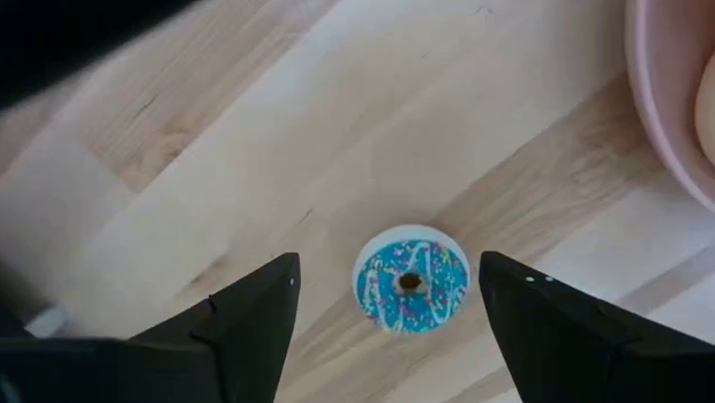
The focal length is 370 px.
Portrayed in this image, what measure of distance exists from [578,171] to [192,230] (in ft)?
0.55

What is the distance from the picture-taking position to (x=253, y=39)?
0.14m

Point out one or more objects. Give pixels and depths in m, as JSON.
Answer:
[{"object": "wooden table", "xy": [332, 132], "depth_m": 0.151}, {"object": "pink plate", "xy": [669, 98], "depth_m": 0.130}, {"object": "small blue donut", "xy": [408, 281], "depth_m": 0.154}]

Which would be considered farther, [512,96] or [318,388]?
[318,388]

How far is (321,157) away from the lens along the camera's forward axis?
6.07 inches

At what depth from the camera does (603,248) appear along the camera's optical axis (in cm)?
16.7

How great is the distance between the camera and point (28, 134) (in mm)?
152

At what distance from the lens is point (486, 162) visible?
0.15 meters

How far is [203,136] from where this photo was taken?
152mm

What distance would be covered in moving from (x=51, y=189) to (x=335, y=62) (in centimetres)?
13.4

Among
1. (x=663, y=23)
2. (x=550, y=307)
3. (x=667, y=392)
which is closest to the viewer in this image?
(x=667, y=392)

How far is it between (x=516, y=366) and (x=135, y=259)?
0.16m

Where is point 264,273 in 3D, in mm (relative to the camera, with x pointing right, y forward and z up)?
(-22, 90, -17)

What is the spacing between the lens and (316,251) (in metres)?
0.17

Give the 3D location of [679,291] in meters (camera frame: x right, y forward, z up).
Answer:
(0.153, 0.175, -0.043)

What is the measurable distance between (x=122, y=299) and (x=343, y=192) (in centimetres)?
12.1

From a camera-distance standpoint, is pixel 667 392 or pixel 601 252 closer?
pixel 667 392

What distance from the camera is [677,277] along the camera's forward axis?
17.2 centimetres
